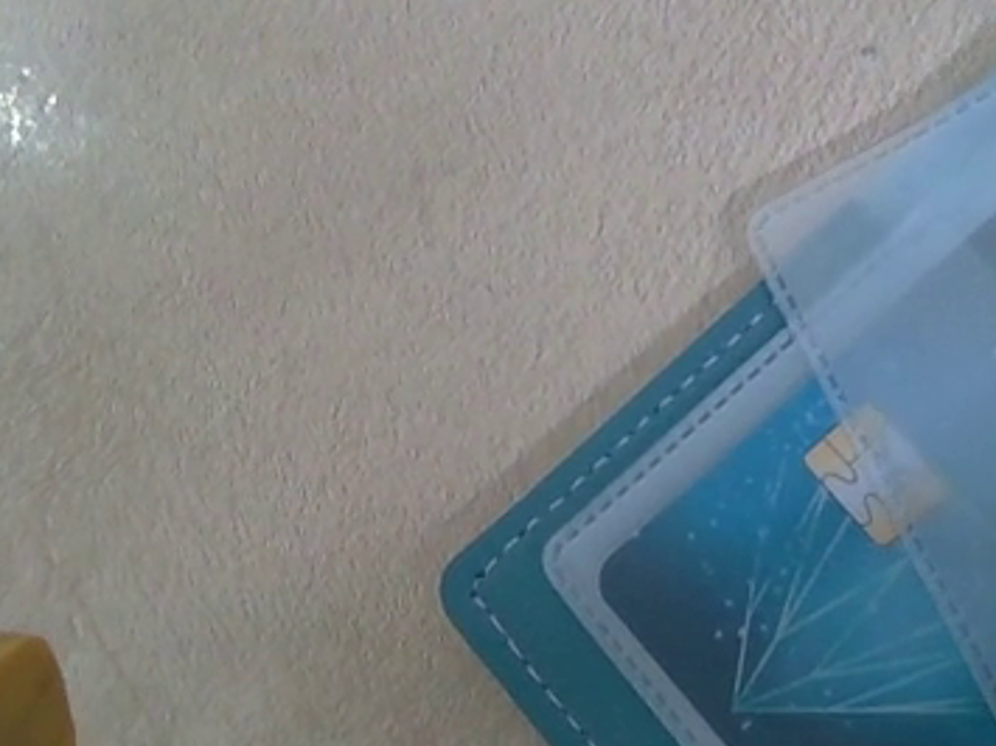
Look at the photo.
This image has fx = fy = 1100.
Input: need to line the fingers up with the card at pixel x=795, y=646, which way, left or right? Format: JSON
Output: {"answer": "right"}
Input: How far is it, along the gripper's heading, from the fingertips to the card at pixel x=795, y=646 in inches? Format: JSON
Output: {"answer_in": 0.4}
